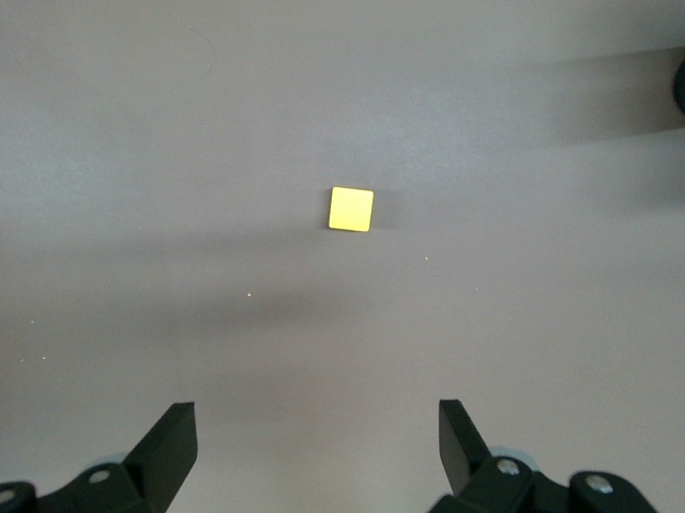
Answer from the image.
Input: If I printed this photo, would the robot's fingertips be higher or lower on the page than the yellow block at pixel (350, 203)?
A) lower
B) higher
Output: A) lower
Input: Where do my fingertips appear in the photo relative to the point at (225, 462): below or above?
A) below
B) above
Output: B) above
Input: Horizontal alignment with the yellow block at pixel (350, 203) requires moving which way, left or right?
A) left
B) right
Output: B) right
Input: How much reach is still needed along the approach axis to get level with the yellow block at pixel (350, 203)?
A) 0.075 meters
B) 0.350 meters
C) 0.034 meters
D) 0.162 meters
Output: B) 0.350 meters
